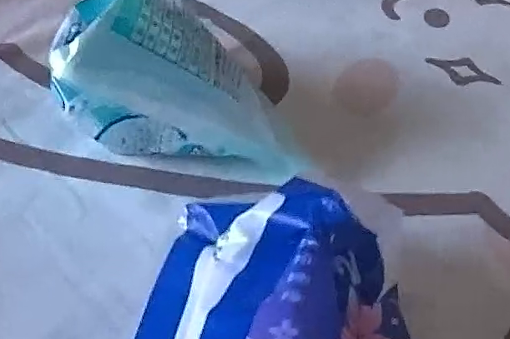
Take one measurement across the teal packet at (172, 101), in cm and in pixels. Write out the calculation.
Actual size ~ 5.3 cm
Edge pixels: (110, 150), (232, 56)
Size in the image = sqrt((232 - 110)**2 + (150 - 56)**2) = 154 px
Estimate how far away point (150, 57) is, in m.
0.183
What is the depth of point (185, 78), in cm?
19.0
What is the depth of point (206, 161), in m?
0.222
